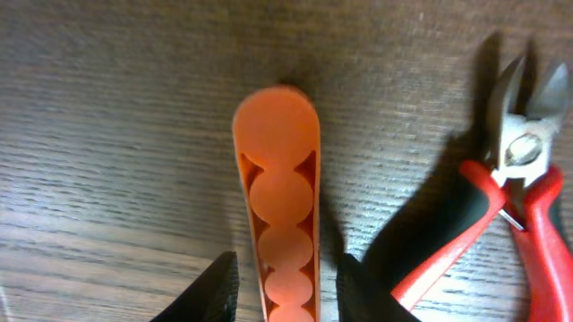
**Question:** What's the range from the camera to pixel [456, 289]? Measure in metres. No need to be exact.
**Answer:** roughly 0.10 metres

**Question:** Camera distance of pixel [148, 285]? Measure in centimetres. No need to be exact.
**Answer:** roughly 11 centimetres

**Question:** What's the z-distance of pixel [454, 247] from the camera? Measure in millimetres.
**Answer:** roughly 81 millimetres

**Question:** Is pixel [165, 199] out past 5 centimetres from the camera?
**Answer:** yes

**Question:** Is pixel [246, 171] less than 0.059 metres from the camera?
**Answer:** no

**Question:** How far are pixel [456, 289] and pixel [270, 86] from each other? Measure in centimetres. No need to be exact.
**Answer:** roughly 9 centimetres

